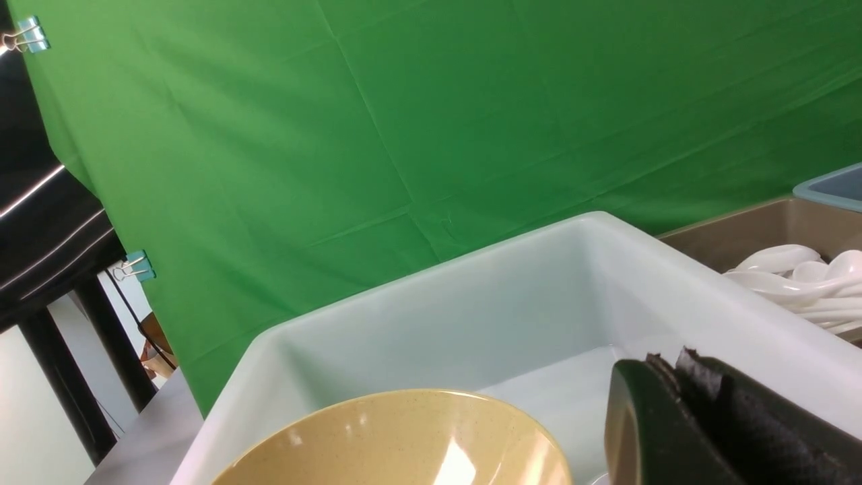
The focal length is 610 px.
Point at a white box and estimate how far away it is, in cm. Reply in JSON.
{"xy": [592, 228], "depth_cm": 64.1}
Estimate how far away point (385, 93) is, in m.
0.656
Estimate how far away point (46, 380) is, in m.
1.079
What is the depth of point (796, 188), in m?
0.692
